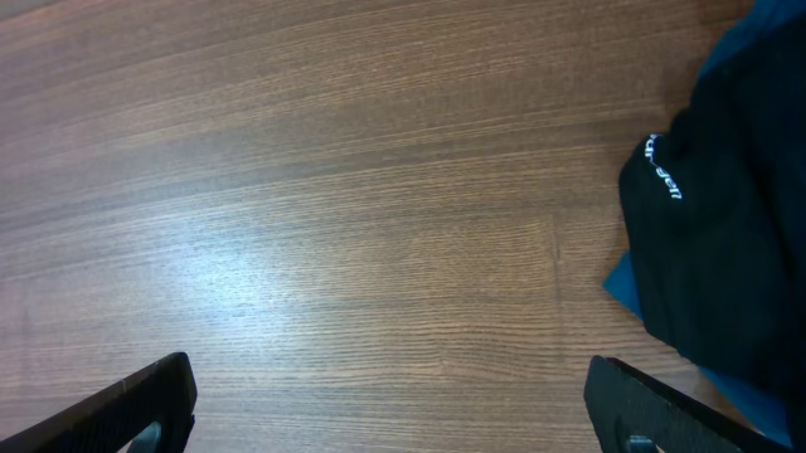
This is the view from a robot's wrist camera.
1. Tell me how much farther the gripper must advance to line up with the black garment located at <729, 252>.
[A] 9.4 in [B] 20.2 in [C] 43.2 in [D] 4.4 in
D
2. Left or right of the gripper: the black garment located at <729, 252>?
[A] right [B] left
A
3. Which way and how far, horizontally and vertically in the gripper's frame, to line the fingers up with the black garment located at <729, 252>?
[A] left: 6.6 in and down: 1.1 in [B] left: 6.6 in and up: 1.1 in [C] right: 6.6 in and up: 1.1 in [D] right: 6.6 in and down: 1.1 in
D
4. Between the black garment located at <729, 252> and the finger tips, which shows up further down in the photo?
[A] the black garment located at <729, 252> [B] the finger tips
B
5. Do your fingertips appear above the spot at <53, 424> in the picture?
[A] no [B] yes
B
